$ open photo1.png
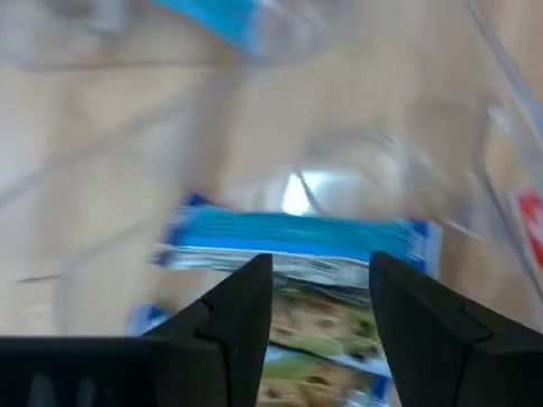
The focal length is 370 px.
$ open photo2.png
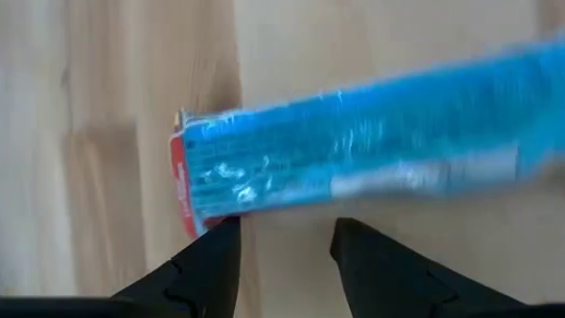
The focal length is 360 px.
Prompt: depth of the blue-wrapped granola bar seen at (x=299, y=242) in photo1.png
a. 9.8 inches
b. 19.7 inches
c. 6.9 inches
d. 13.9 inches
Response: c.

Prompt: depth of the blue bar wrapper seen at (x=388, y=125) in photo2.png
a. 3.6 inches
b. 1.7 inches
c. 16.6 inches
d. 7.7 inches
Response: a.

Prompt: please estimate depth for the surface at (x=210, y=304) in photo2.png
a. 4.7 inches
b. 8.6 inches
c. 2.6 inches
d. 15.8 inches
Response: c.

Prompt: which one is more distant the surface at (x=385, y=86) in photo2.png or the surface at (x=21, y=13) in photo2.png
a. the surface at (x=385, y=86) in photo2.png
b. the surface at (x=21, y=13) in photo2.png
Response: b.

